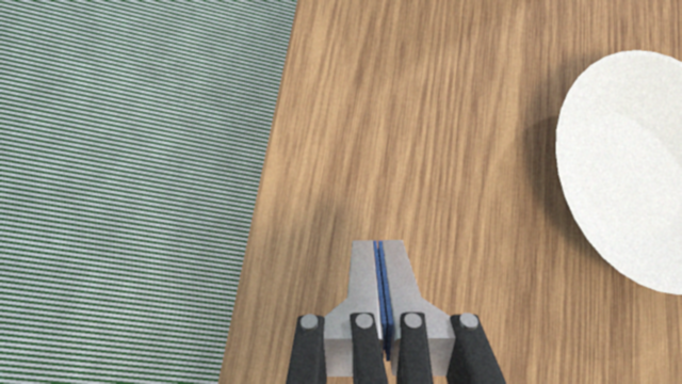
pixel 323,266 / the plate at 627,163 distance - 19.9 centimetres
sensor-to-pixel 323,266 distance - 17.2 centimetres
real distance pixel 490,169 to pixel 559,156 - 3.4 centimetres
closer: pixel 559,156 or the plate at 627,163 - Pixel 559,156
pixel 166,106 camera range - 79.6 centimetres
